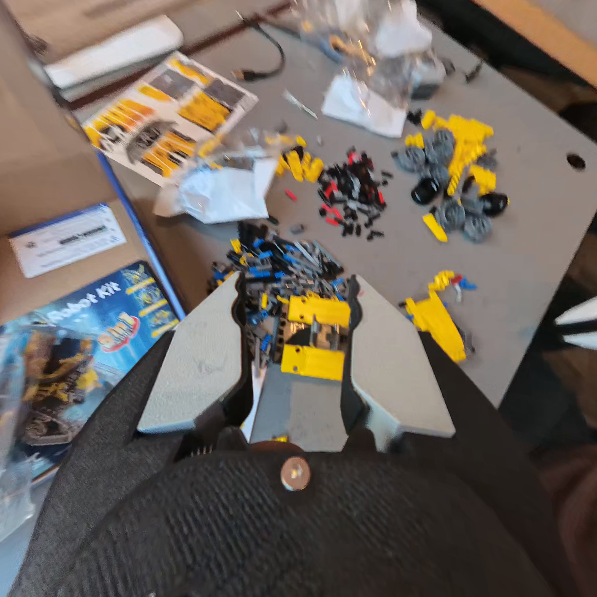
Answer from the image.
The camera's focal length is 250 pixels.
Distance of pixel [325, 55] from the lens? 39.2 centimeters
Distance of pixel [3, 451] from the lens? 16.4 centimeters
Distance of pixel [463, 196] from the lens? 34.1 centimeters
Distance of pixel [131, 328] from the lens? 22.7 centimeters
